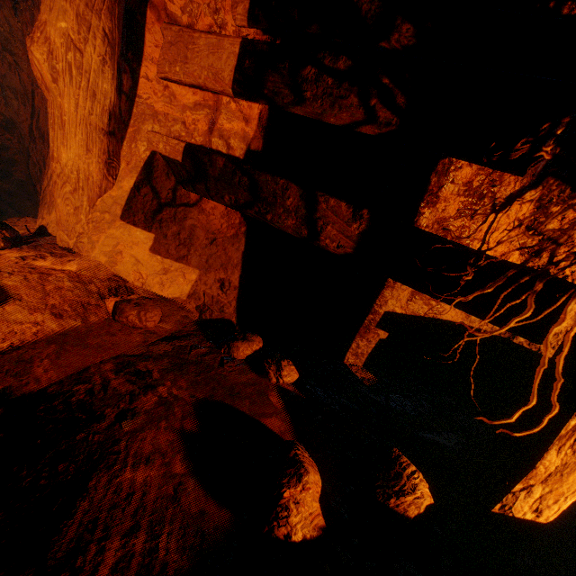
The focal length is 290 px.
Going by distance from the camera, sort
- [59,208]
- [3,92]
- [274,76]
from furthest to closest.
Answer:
[3,92] → [59,208] → [274,76]

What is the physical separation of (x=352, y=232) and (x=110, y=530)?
136 centimetres

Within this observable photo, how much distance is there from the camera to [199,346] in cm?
170

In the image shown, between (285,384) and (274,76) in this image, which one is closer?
(274,76)

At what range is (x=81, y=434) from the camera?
1.10 metres

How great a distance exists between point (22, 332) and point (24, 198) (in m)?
4.00

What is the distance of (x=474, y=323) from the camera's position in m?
1.79

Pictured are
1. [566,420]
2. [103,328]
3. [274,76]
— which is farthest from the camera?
[103,328]

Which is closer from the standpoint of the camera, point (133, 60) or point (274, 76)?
point (274, 76)

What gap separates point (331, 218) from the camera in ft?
4.41

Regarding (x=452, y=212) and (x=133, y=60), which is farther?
(x=133, y=60)

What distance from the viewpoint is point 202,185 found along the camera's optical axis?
5.38 ft

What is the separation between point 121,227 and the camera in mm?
1750

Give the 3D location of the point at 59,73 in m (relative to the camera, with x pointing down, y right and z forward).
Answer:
(-1.08, -1.15, 1.46)

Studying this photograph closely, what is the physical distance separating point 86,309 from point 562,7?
8.16 ft

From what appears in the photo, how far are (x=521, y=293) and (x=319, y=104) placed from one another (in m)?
1.13

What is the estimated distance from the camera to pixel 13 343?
1255mm

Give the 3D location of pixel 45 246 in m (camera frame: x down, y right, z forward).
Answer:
(-0.26, -1.53, 1.81)

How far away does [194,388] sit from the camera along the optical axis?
143cm

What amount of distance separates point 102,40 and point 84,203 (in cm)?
86

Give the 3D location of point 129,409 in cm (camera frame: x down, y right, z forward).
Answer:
(52, -68, 123)

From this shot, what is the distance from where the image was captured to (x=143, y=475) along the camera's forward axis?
3.34ft

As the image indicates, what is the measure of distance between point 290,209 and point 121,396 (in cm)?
115
